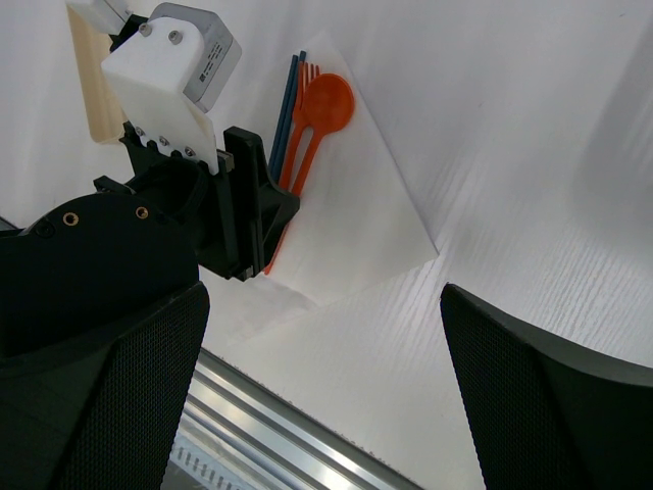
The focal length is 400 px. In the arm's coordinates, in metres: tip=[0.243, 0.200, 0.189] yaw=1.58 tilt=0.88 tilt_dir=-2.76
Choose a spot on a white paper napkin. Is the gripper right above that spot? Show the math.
White paper napkin: pixel (357, 234)
Where the gripper would land: (415, 253)
Error right in the image ~ -0.047 m
Error up in the image ~ 0.012 m
Image right, in the arm's axes = (cos(yaw), sin(yaw)) = (cos(1.58), sin(1.58)) = (-0.009, 1.000)
Image up, in the arm's axes = (-sin(yaw), cos(yaw)) = (-1.000, -0.009)
Move = error right * image right + error up * image up = -0.047 * (-0.009, 1.000) + 0.012 * (-1.000, -0.009) = (-0.012, -0.047) m
New position = tip + move = (0.243, 0.200) + (-0.012, -0.047) = (0.231, 0.153) m
Length of the move = sqrt((-0.012)**2 + (-0.047)**2) = 0.049 m
Lined up (within 0.02 m)? 0.049 >= 0.02, so no
